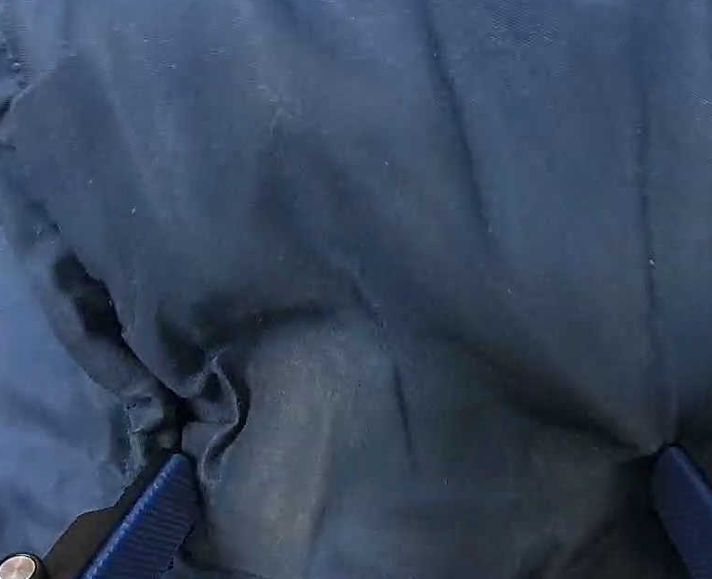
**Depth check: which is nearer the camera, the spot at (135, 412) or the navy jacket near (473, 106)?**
The navy jacket near (473, 106).

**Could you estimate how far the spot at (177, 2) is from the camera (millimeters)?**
Around 86 millimeters.

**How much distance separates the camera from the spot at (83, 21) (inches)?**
Around 3.6 inches.

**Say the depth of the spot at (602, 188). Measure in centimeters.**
Around 7.8 centimeters.

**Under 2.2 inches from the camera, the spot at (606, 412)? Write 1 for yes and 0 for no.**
0

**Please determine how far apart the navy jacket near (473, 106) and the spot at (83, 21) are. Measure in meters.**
Around 0.076 meters.

